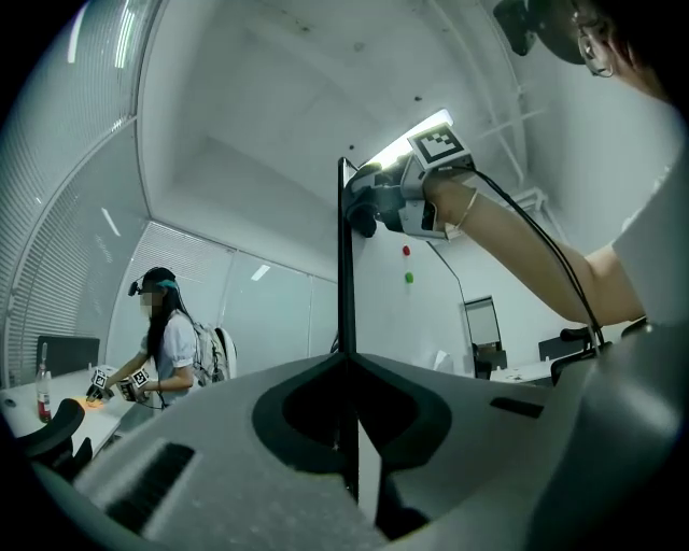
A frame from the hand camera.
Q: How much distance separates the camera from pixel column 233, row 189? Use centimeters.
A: 185.1 cm
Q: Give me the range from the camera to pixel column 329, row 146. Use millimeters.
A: 1918 mm
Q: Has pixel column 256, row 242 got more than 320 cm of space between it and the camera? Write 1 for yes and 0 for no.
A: 0
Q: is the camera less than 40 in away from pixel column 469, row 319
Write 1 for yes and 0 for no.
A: 0
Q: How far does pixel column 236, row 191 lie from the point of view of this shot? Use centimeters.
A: 188.3 cm
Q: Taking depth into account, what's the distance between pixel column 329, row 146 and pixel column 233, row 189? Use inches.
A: 58.5 in
